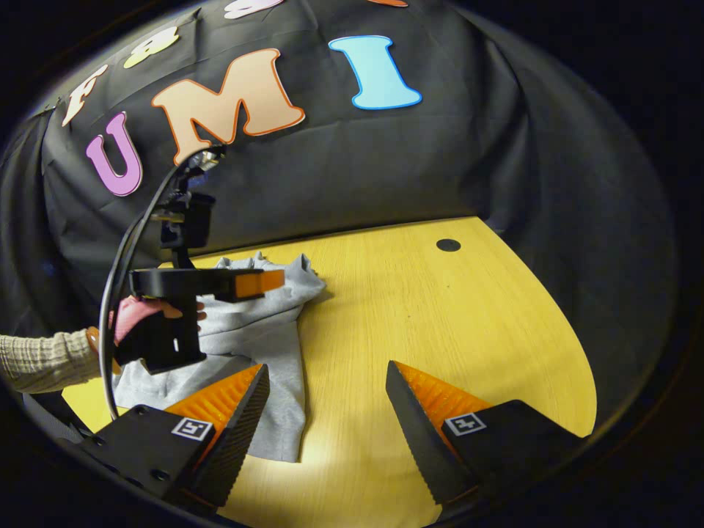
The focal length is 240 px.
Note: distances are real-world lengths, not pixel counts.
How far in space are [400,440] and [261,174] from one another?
670 mm

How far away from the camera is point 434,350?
0.289 meters

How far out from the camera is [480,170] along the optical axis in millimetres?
556

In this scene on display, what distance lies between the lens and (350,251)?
1.786 feet

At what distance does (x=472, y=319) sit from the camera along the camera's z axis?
32.6 cm

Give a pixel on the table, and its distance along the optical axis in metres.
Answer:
(443, 322), 0.328 metres

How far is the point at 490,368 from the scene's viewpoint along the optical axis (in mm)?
247

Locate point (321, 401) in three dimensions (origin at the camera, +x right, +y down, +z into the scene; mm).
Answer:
(-33, 193, 244)

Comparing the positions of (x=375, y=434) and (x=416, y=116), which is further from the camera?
(x=416, y=116)

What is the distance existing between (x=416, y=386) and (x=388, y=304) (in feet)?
0.875

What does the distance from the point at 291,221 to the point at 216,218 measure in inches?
9.14

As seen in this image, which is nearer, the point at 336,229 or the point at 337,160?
the point at 337,160

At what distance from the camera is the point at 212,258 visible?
2.151 feet

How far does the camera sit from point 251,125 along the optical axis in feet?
1.515

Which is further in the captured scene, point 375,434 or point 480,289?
point 480,289

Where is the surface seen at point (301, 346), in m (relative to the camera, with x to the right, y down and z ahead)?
(-0.073, 0.140, 0.327)

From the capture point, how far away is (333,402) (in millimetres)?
241

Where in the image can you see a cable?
(127, 249)

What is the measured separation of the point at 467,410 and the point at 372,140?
1.974 feet
